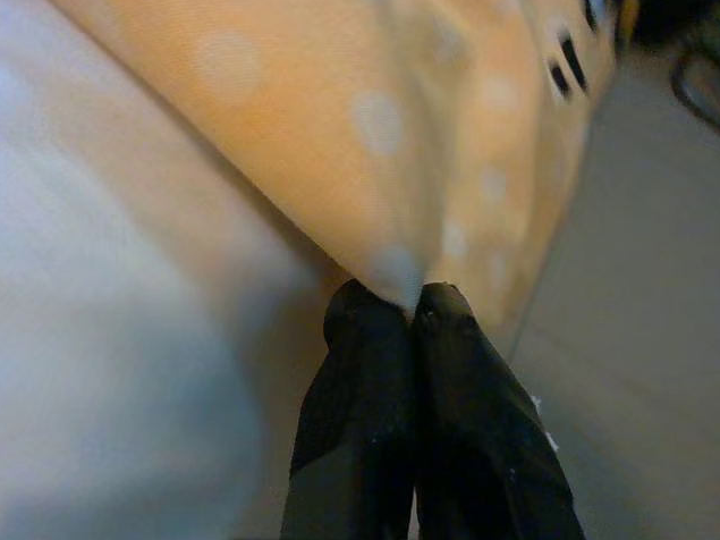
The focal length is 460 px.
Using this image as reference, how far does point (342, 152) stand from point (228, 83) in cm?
2.0

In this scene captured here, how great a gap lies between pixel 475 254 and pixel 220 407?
74 millimetres

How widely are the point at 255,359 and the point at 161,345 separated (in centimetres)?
1.7

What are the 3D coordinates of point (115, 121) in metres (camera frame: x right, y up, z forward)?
(-0.041, 0.025, 0.077)

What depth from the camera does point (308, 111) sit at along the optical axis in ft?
0.228

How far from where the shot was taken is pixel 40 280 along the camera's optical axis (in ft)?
0.237

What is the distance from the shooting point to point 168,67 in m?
0.072

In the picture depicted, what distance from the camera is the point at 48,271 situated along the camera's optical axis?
73mm

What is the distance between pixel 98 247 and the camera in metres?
0.076

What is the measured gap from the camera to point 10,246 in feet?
0.232

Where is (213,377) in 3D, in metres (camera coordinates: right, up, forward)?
(-0.027, -0.020, 0.084)

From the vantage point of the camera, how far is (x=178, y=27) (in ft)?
0.227

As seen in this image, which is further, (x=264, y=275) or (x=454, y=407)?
(x=264, y=275)

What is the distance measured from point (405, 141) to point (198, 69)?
3.4 centimetres

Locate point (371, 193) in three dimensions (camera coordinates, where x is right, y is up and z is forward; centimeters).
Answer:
(0.2, 1.2, 7.3)

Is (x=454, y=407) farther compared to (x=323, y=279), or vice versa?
(x=323, y=279)

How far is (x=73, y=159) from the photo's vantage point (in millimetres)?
76

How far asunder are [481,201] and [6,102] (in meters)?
0.102

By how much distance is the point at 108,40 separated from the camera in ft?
0.244
